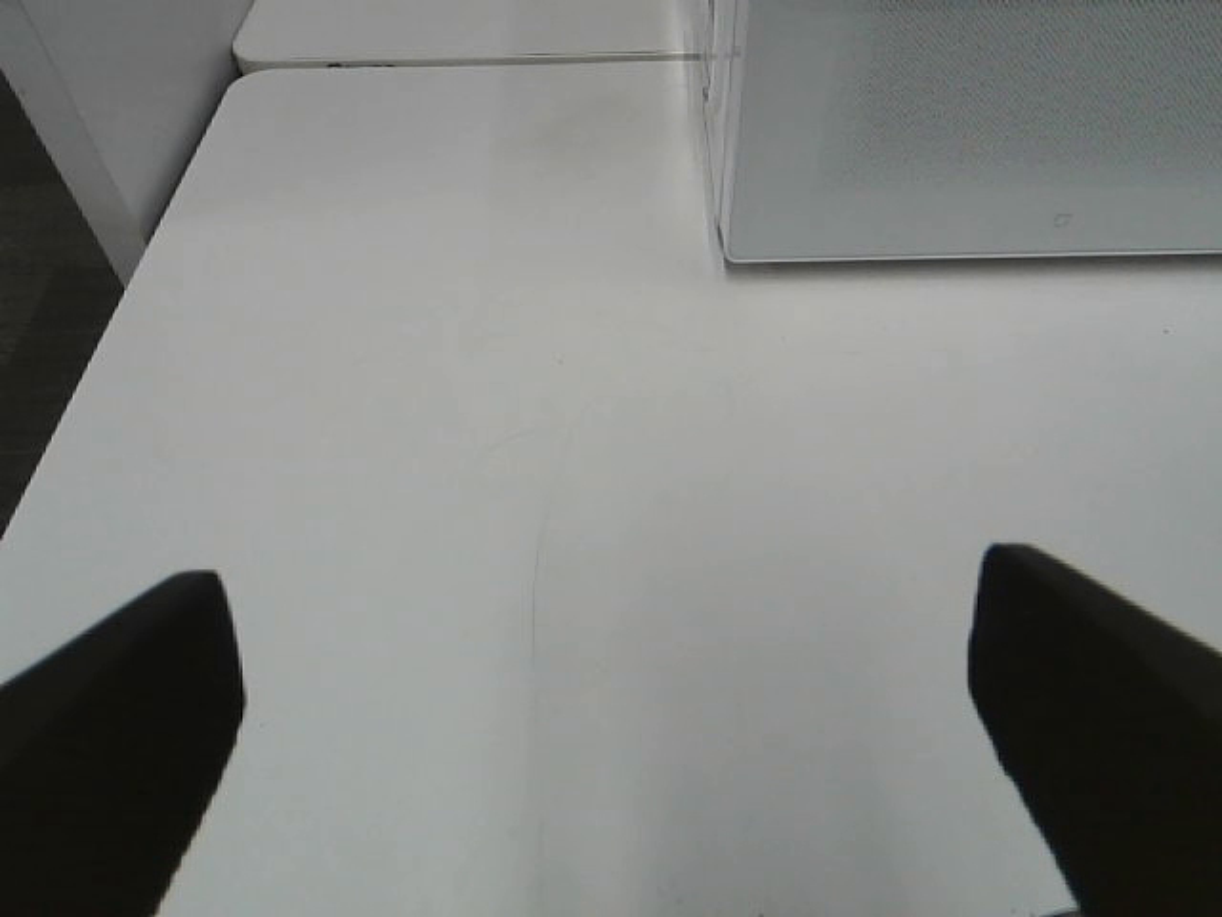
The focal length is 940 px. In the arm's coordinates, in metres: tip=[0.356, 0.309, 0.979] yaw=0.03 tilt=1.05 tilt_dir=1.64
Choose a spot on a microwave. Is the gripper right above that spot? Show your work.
Microwave: at (955, 136)
Where the gripper would land: below the image
Error right in the image ≈ 0.167 m
Error up in the image ≈ 0.355 m
Image right, in the arm's axes = (cos(yaw), sin(yaw)) = (cos(0.03), sin(0.03)) = (1.000, 0.030)
Image up, in the arm's axes = (-sin(yaw), cos(yaw)) = (-0.030, 1.000)
Move = error right × image right + error up × image up = 0.167 × (1.000, 0.030) + 0.355 × (-0.030, 1.000) = (0.156, 0.360) m
Goal = tip + move = (0.356, 0.309) + (0.156, 0.360) = (0.512, 0.669) m
Distance to move = √(0.156² + 0.360²) = 0.392 m
Lined up (within 0.02 m)? 0.392 ≥ 0.02, so no
